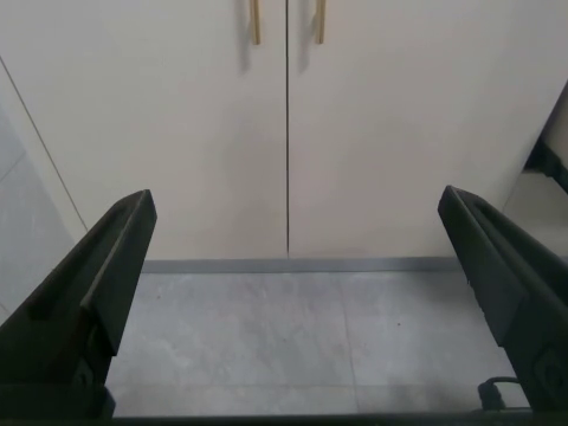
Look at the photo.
farther of point (290,376) and point (219,284) - Point (219,284).
point (427,142) distance from point (307,218) - 261 millimetres.
farther one between point (68,147) and point (363,228) - Point (363,228).
foreground pick, point (386,228) vs point (427,142) - Point (427,142).
range point (290,376) to point (68,147) - 604 millimetres.
